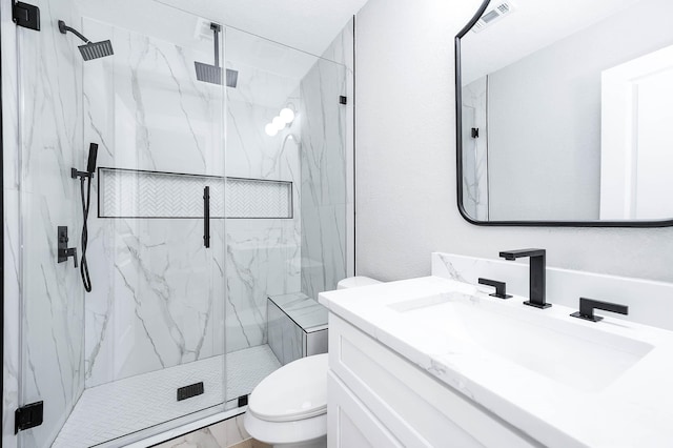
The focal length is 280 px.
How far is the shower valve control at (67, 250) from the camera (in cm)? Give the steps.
Edge pixels: (65, 225), (65, 261)
Physical size: about 18.4 cm
Size in pixels = 261 - 225 = 36 px
Distance from the camera = focal length * physical size / size in pixels = 280 * 18.4 / 36 = 143.1 cm
